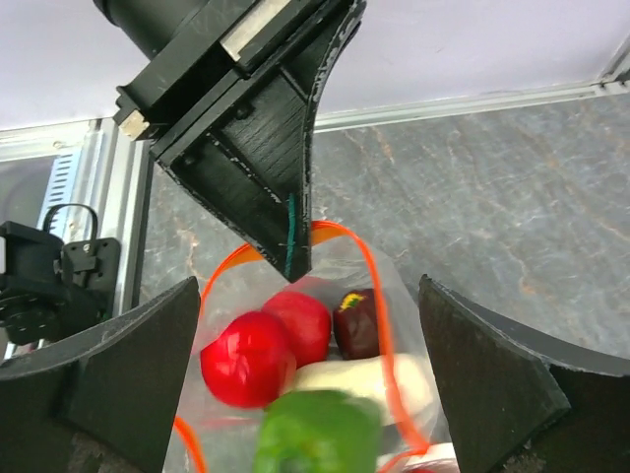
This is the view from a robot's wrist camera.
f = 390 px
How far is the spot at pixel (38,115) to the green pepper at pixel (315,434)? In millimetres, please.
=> 613 mm.
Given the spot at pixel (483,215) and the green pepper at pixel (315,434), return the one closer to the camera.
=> The green pepper at pixel (315,434).
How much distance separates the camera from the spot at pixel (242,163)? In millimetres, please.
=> 162 mm.
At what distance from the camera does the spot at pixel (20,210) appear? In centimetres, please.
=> 51.7 cm.
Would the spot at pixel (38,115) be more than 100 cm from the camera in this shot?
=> No.
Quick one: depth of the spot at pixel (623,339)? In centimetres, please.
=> 39.0 cm.
